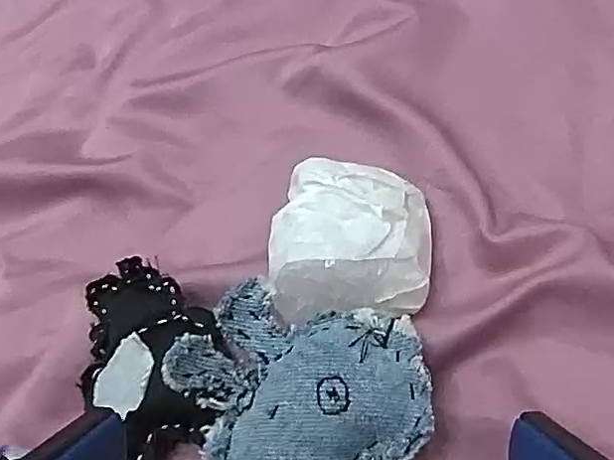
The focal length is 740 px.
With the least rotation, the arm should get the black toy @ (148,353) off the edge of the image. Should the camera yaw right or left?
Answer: right
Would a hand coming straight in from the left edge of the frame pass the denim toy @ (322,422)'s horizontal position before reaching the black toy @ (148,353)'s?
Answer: no
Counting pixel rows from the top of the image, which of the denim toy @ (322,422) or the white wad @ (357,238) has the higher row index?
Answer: the denim toy
